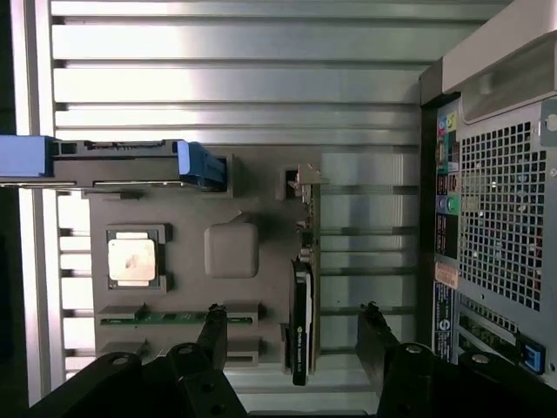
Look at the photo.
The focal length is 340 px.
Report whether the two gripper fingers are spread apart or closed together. Spread apart
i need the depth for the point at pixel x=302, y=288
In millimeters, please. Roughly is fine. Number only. 252
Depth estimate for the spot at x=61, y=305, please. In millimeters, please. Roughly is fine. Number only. 335
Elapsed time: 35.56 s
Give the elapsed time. 35.56 s
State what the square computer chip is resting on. The chip is in a holder on the dark grey tray.
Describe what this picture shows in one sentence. A robot gripper is held over a grey tray of computer parts on a ribbed metal surface, with an open-framed computer case to the right.
